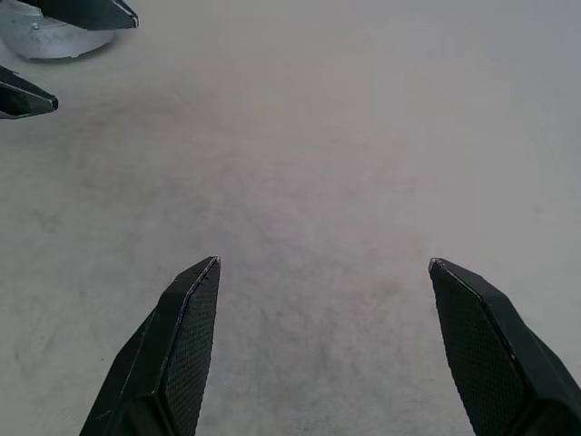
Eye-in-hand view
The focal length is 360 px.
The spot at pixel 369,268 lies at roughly 0.174 meters from the camera.
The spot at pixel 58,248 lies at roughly 0.172 meters from the camera.
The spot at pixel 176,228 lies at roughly 0.184 meters from the camera.
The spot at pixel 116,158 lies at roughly 0.214 meters from the camera.
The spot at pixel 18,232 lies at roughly 0.178 meters from the camera.
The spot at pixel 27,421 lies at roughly 0.125 meters from the camera.
